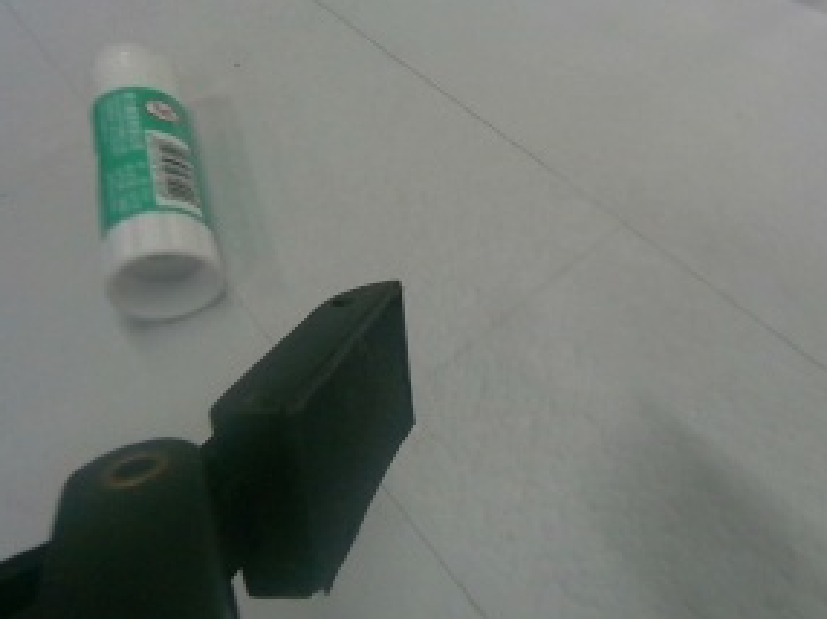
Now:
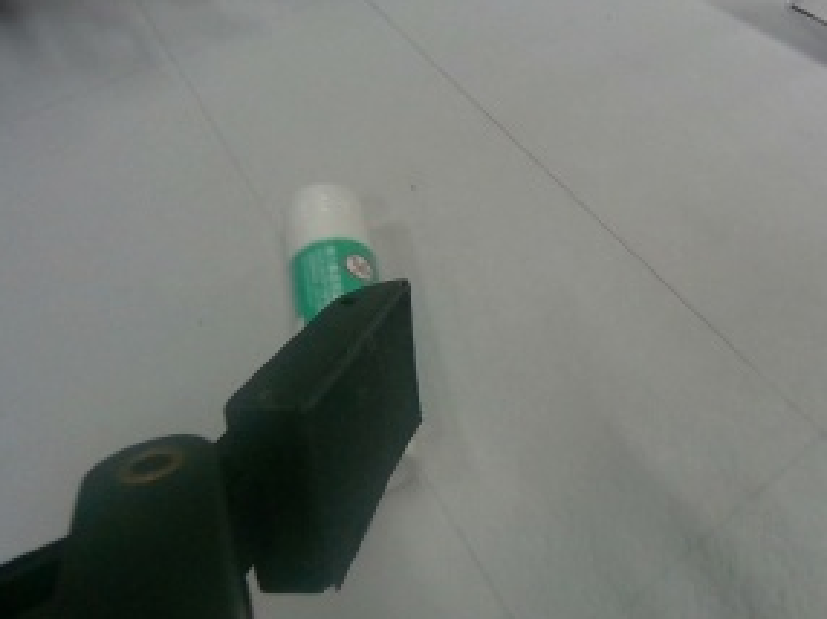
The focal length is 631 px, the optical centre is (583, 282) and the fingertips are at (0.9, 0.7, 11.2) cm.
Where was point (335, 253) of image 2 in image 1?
[135, 98]
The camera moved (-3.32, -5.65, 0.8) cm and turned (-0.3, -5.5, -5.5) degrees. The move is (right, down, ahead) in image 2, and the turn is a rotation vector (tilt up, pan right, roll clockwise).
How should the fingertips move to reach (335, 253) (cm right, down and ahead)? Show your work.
In image 1: (135, 98)
Lens distortion: small
Without the rotation = (135, 98) rotated by (0.3, 5.5, 5.5) degrees = (238, 68)
Parallax in y = 68 − 253 = -185 px
Pixels from centre = 68 − 282 = -214 px
Depth = (focal length × move down − pixels from centre × move ahead) ÷ parallax = (631 × (-5.65) − (-214) × 0.8) ÷ (-185) = (-3565.15 − (-171.2)) ÷ (-185) = -3393.95 ÷ (-185) = 18.3 cm
Right of the camera = (x − centre x) × depth ÷ focal length = (335 − 583) × 18.3 ÷ 631 = -7.2 cm
Down from the camera = (y − centre y) × depth ÷ focal length = (253 − 282) × 18.3 ÷ 631 = -0.8 cm
Offset = (right, down, depth) − fingertips = (-7.2, -0.8, 18.3) − (0.9, 0.7, 11.2) = (-8.1, -1.5, 7.1) cm
Is that point where the fingertips would close? no
